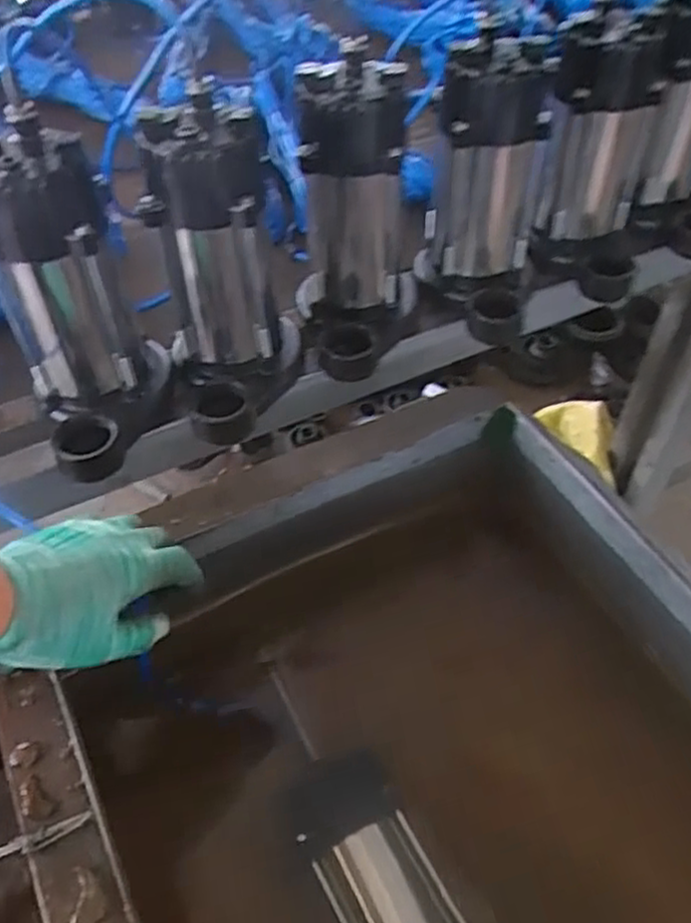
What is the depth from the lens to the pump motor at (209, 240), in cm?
60.3
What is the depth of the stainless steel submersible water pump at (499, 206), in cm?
67.3
